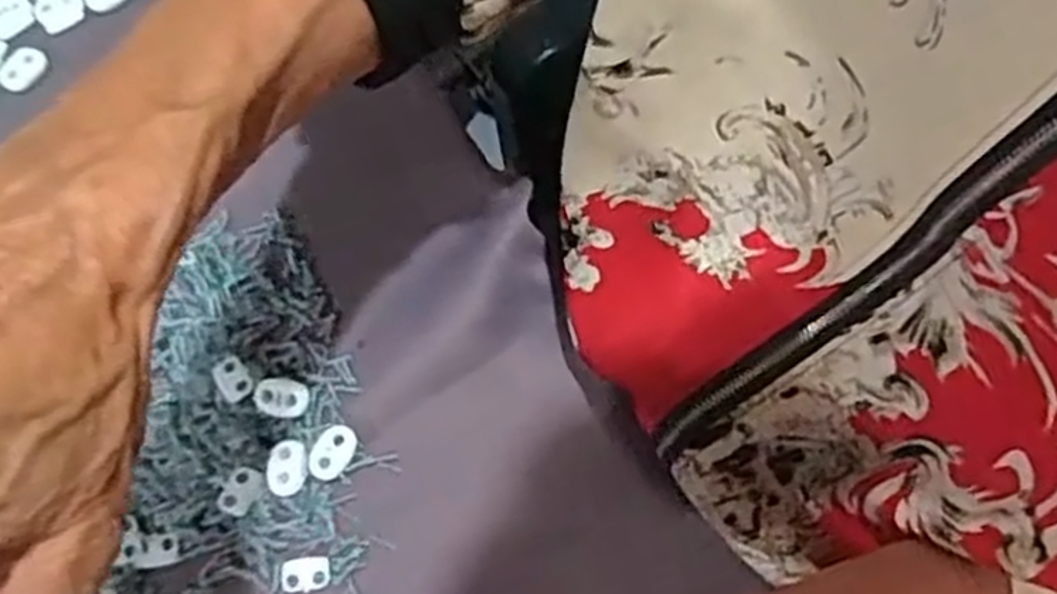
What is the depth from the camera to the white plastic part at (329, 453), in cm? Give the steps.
Edges: (333, 424), (333, 480)
Real span across the view: about 2.3 cm
Span in pixels = 480 - 424 = 56 px
Focal length: about 1010 px
Depth = focal length * real span / span in pixels = 1010 * 2.3 / 56 = 41.5 cm
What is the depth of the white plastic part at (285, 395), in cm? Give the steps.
Edges: (252, 397), (310, 397)
Real span across the view: about 2.4 cm
Span in pixels = 310 - 252 = 58 px
Depth = focal length * real span / span in pixels = 1010 * 2.4 / 58 = 41.8 cm
